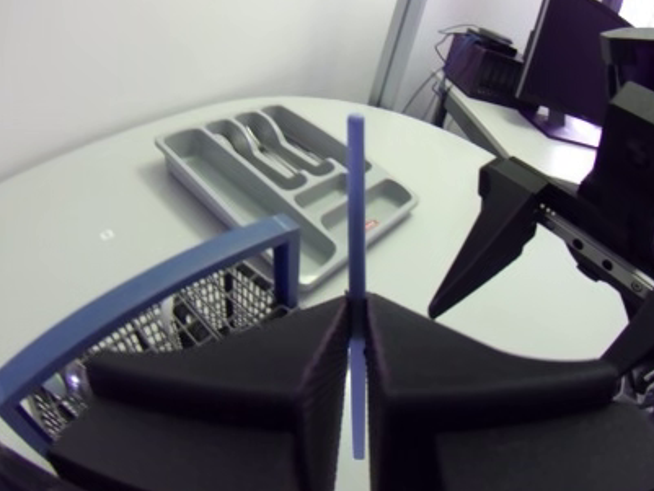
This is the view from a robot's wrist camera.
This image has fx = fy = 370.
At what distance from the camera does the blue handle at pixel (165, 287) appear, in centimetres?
I'd say 16.3 cm.
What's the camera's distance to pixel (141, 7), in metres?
0.513 m or so.
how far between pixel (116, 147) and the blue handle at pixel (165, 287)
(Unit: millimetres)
Looks like 572 mm.
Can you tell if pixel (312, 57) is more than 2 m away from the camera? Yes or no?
no
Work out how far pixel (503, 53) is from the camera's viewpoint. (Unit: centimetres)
It's about 109.9 cm away.
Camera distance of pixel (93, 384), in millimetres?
The camera is 42 mm from pixel (93, 384).
